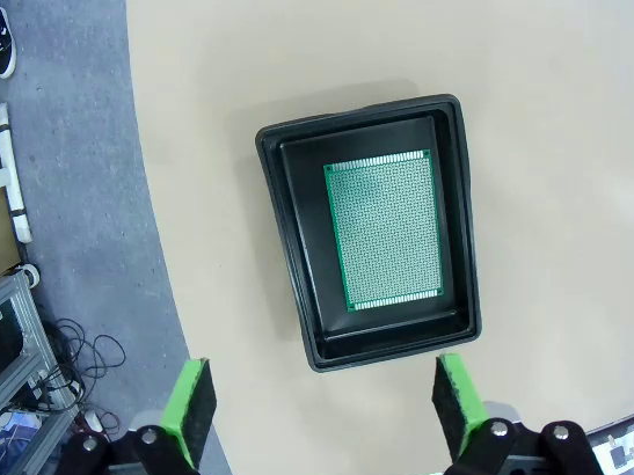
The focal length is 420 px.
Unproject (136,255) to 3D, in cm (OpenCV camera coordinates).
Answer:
(-56.8, 5.6, 122.8)

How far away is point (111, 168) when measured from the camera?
1144 millimetres

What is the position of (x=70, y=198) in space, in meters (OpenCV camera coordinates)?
(-0.790, -0.124, 1.171)

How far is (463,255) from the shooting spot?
292mm

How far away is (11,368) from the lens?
105.0cm

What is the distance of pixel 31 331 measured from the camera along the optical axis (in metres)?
1.155

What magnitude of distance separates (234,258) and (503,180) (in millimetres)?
220

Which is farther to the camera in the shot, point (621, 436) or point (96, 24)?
point (96, 24)

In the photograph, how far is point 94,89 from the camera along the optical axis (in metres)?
1.070

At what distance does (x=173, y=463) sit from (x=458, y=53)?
30.0cm

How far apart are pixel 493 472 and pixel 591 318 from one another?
34.4cm

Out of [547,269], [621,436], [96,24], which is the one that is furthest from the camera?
[96,24]

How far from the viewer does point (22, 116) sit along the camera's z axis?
3.561 feet

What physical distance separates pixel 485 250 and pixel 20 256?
4.863ft

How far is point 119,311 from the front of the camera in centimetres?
128.7

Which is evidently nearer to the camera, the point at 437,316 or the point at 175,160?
the point at 175,160

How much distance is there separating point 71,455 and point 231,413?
11.42 inches

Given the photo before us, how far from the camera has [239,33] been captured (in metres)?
0.270

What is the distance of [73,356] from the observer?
135.2cm

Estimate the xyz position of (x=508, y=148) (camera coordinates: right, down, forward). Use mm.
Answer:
(148, -69, 295)

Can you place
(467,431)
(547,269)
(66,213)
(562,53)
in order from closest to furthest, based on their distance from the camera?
(467,431) → (562,53) → (547,269) → (66,213)

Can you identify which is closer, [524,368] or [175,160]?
[175,160]

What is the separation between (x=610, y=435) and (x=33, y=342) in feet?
5.301
